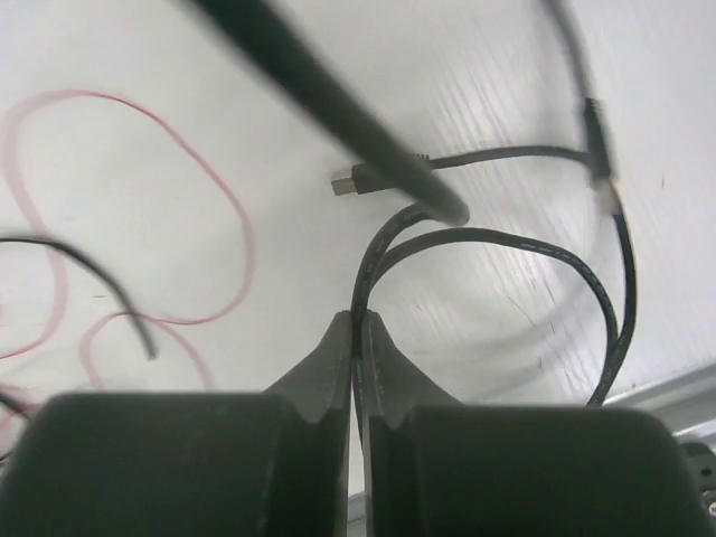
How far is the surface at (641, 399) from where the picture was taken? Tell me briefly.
I'd estimate 0.264 m.
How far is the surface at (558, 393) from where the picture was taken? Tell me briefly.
I'd estimate 0.270 m.
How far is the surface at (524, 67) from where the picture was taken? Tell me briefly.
I'd estimate 0.219 m.
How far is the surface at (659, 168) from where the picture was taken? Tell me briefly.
I'd estimate 0.225 m.
